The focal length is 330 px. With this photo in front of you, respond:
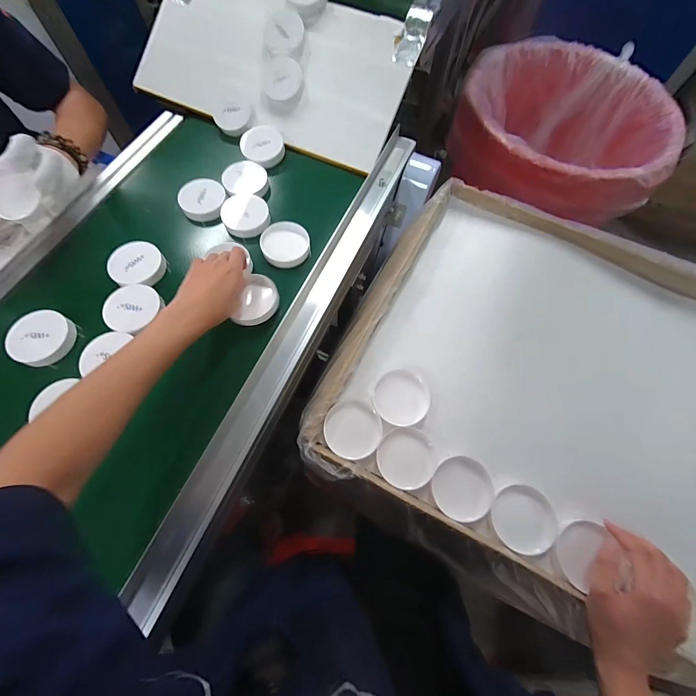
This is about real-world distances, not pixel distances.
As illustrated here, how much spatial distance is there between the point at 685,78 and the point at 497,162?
3.555 feet

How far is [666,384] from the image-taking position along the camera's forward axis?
0.470 meters

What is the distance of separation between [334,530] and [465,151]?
3.944 feet

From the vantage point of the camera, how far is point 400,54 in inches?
23.01

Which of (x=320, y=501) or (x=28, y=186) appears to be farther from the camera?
(x=320, y=501)

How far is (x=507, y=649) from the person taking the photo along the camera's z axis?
838mm

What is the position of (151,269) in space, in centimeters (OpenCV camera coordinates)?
(-30.2, -12.0, 50.5)

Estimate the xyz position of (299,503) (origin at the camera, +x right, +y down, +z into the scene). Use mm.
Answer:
(-147, 475, 1003)

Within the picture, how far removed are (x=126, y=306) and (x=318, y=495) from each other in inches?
30.28

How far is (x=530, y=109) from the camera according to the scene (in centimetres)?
113.5

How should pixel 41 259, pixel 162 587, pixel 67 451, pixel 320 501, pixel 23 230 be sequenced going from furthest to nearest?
pixel 320 501 > pixel 23 230 > pixel 41 259 > pixel 162 587 > pixel 67 451

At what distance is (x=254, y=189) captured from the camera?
564mm

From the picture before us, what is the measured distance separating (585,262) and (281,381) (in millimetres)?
478

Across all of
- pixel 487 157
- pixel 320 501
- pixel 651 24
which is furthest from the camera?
pixel 651 24

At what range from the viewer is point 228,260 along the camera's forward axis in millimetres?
454

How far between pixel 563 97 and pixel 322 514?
1572mm

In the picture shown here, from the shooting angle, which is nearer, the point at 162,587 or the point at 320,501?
the point at 162,587

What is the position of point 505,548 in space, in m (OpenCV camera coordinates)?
(0.188, 0.240, 0.392)

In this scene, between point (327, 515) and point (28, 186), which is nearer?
point (28, 186)

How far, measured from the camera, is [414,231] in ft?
1.658

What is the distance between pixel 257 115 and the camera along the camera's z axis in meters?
0.627

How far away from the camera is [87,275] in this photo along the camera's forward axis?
0.595m

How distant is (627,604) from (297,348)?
0.471 meters
